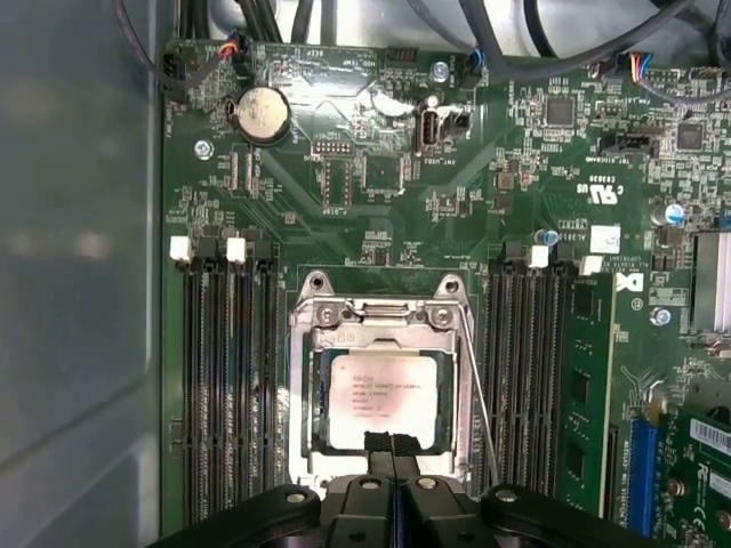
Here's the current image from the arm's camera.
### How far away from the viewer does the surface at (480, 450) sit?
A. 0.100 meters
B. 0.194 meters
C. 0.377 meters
B

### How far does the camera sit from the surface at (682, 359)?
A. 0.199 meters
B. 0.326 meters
A

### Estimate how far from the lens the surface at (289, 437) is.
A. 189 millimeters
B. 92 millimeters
A

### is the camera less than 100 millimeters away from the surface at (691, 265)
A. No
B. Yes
A

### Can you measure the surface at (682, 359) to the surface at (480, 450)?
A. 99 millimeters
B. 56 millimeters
A

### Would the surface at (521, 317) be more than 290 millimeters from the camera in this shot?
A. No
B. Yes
A

